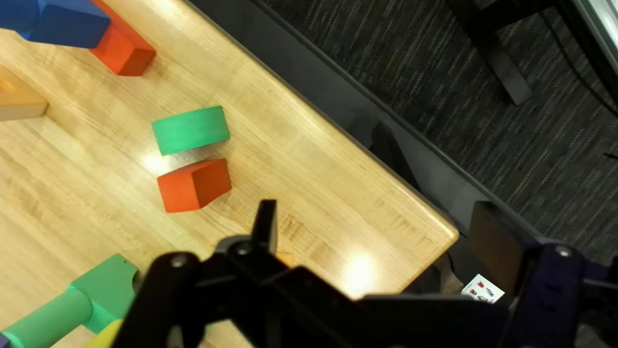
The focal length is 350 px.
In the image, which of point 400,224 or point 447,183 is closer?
point 400,224

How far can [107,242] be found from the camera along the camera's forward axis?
454mm

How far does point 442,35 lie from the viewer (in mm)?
1237

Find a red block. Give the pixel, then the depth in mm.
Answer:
(194, 185), 327 mm

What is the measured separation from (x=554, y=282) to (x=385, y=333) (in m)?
0.053

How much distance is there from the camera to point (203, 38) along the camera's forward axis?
372 mm

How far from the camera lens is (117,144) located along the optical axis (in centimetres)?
42.0

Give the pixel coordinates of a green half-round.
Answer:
[191, 130]

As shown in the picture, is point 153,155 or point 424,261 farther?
point 153,155

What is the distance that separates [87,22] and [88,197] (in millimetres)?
222

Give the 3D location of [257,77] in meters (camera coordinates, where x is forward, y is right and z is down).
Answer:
(0.371, -0.054, -0.102)

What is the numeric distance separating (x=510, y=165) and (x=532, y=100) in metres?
0.243

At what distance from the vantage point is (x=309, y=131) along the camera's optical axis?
1.227ft

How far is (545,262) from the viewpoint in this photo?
107mm

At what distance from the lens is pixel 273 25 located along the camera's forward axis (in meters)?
1.338

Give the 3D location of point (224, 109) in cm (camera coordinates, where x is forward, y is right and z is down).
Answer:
(38.6, -9.3, -7.0)

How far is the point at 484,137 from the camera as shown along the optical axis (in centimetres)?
131.1

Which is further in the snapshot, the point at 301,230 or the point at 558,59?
the point at 558,59

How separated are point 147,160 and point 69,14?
169 millimetres
